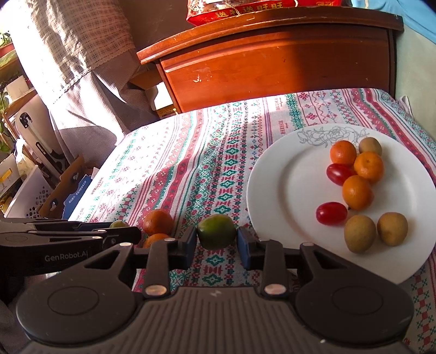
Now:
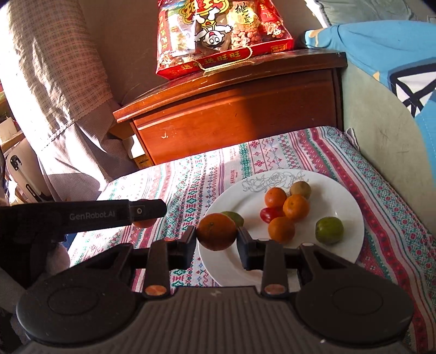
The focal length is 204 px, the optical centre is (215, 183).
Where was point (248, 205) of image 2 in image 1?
[307, 161]
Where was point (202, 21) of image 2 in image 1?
out of view
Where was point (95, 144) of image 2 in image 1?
[113, 93]
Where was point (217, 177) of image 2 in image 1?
[262, 126]
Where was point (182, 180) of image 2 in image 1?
[218, 129]
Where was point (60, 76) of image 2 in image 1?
[77, 23]
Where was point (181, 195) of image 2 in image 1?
[217, 145]
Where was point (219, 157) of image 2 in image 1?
[262, 106]
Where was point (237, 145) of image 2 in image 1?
[284, 95]
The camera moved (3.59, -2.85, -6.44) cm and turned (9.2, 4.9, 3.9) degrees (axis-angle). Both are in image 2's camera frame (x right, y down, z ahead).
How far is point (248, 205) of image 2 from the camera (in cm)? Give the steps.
Match in image 1: (307, 161)
Lens distortion: too large to triangulate
Depth by eye ≈ 27.9 cm
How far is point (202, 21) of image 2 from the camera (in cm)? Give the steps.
Match in image 1: out of view, so can't triangulate
Depth by eye ≈ 40.4 cm
